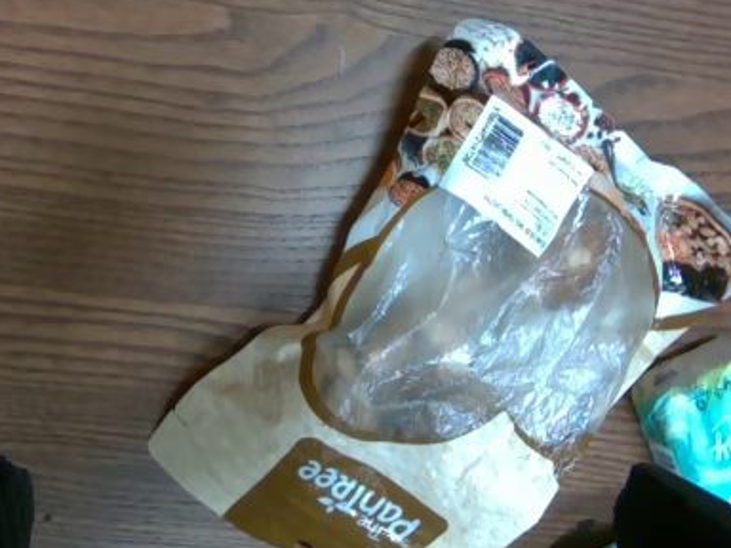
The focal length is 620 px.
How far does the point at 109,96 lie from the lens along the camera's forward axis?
0.243m

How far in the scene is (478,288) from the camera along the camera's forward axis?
223 mm

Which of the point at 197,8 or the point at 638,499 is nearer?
the point at 638,499

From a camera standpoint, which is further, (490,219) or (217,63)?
(217,63)

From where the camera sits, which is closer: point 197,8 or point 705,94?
point 197,8

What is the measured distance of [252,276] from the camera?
259 mm

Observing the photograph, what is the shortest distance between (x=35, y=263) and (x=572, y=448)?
225 millimetres

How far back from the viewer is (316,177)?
26.0 centimetres

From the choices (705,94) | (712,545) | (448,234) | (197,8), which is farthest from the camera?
(705,94)

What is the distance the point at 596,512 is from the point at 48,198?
11.07 inches

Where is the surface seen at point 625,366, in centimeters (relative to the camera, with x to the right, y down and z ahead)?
(9.9, 3.5, 24.4)

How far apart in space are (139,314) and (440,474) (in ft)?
0.445

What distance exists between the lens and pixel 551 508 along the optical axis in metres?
0.291

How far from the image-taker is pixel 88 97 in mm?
241

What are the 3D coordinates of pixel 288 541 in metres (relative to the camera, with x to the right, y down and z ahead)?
(-0.031, 0.107, 0.246)

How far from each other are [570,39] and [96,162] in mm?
208

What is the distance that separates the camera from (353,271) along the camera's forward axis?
22.8 cm

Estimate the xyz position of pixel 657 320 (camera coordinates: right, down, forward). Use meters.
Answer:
(0.115, 0.018, 0.253)

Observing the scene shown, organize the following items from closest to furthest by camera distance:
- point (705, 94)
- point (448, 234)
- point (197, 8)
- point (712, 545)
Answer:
point (712, 545) < point (448, 234) < point (197, 8) < point (705, 94)

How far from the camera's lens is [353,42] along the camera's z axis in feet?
0.845

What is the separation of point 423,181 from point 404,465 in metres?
0.103

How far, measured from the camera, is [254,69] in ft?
0.825

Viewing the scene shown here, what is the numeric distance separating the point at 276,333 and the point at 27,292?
4.09 inches
